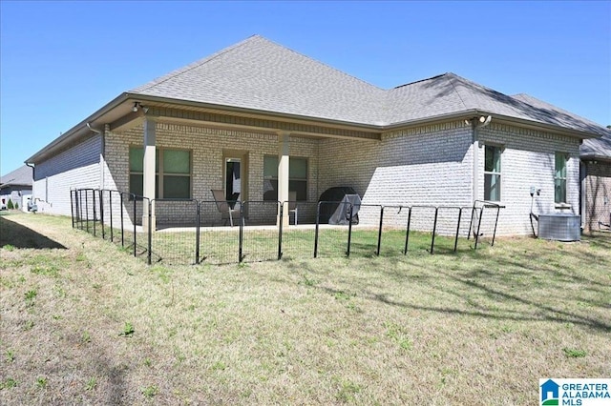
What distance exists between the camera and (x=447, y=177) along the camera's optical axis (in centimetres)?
1148

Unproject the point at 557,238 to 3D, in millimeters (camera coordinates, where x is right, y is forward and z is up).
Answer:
(6626, 11570, -943)

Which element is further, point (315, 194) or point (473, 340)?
point (315, 194)

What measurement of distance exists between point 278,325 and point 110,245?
16.4 ft

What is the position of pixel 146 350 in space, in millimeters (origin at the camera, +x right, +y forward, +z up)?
(-1357, 3750, -1259)

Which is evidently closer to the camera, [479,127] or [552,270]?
[552,270]

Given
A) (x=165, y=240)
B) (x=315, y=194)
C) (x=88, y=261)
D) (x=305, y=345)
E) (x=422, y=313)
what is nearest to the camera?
(x=305, y=345)

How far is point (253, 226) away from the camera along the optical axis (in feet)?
41.1

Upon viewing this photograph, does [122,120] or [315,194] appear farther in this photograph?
[315,194]

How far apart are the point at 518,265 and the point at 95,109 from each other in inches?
425

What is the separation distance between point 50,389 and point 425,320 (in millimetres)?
3353

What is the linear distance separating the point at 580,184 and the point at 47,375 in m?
16.8

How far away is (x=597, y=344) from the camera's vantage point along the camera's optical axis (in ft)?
13.1

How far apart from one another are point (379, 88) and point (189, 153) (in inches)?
312

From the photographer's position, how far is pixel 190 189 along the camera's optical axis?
1355 centimetres

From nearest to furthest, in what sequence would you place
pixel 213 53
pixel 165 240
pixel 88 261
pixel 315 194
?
pixel 88 261
pixel 165 240
pixel 213 53
pixel 315 194

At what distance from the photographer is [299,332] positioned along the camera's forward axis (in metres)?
4.14

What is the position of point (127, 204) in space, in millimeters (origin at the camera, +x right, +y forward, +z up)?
(-5130, 12656, -41)

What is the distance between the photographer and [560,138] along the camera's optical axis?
13.3m

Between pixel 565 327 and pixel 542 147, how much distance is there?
9.72m

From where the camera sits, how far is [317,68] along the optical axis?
16.4 meters

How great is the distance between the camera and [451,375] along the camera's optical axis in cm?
334

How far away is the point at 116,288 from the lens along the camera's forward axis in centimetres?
548
